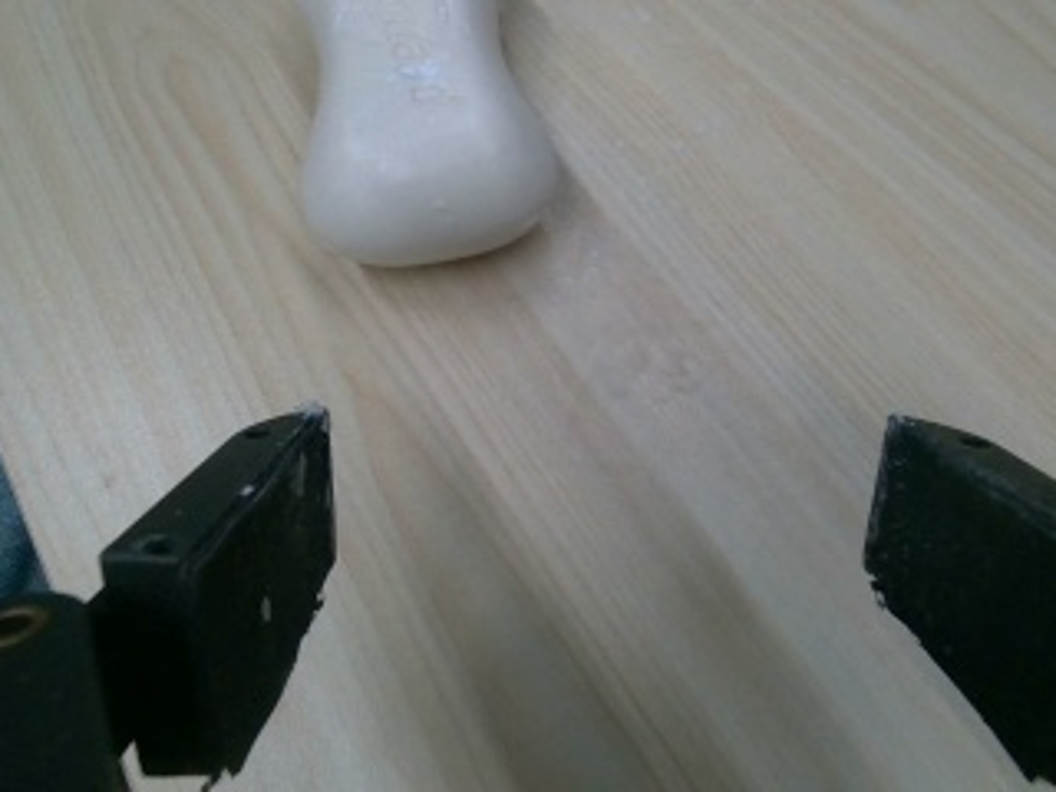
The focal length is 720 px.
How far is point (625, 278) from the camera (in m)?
0.157
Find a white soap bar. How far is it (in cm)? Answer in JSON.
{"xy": [430, 169], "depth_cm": 13.5}
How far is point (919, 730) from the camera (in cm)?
12.5
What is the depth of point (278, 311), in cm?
15.7
